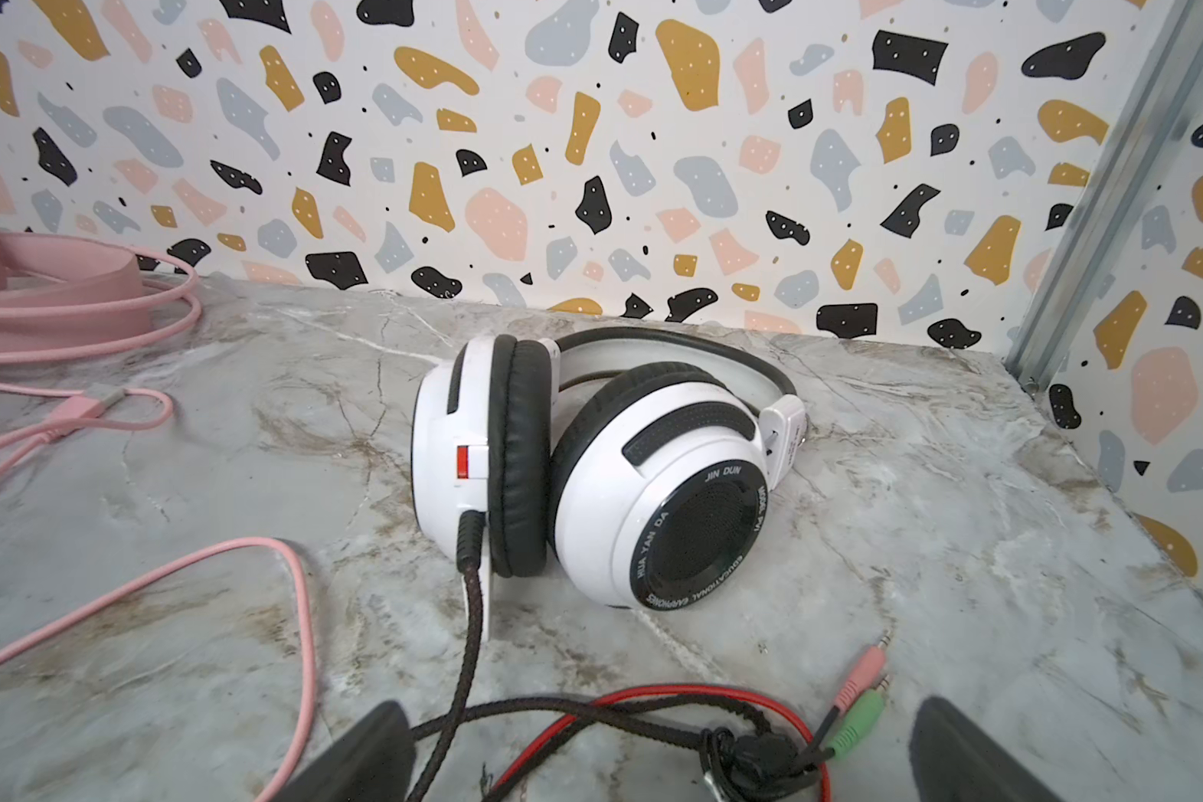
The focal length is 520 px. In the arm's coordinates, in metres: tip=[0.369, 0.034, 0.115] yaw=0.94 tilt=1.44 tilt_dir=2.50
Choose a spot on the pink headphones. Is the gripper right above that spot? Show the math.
Pink headphones: pixel (80, 315)
Where the gripper would land: below the image
Gap right in the image ≈ -0.350 m
Gap up in the image ≈ 0.254 m
Image right, in the arm's axes = (cos(yaw), sin(yaw)) = (cos(0.94), sin(0.94)) = (0.590, 0.808)
Image up, in the arm's axes = (-sin(yaw), cos(yaw)) = (-0.808, 0.590)
Move = gap right × image right + gap up × image up = -0.350 × (0.590, 0.808) + 0.254 × (-0.808, 0.590) = (-0.412, -0.133) m
Target = tip + move = (0.369, 0.034) + (-0.412, -0.133) = (-0.043, -0.099) m
Length of the move = √((-0.412)² + (-0.133)²) = 0.433 m
Lined up (within 0.02 m)? 0.433 ≥ 0.02, so no
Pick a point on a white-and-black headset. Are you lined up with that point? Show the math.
White-and-black headset: pixel (646, 491)
Where the gripper would land: below the image
Gap right in the image ≈ -0.002 m
Gap up in the image ≈ 0.085 m
Image right, in the arm's axes = (cos(yaw), sin(yaw)) = (cos(0.94), sin(0.94)) = (0.590, 0.808)
Image up, in the arm's axes = (-sin(yaw), cos(yaw)) = (-0.808, 0.590)
Move = gap right × image right + gap up × image up = -0.002 × (0.590, 0.808) + 0.085 × (-0.808, 0.590) = (-0.070, 0.049) m
Target = tip + move = (0.369, 0.034) + (-0.070, 0.049) = (0.299, 0.083) m
Length of the move = √((-0.070)² + 0.049²) = 0.085 m
Lined up (within 0.02 m)? 0.085 ≥ 0.02, so no
